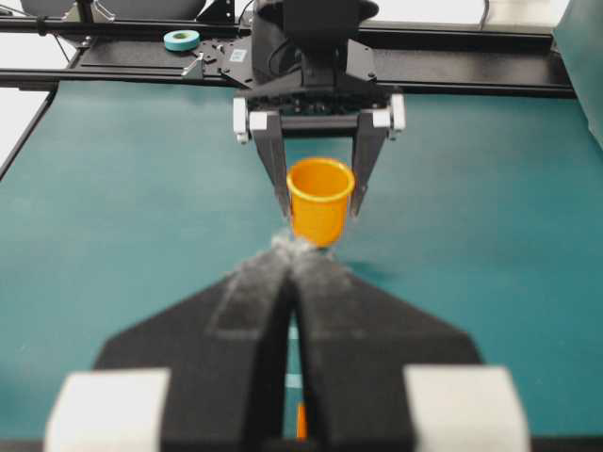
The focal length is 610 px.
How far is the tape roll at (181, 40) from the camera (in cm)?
89.0
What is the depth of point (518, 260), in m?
0.55
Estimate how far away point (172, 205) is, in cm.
61.0
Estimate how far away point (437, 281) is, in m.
0.53
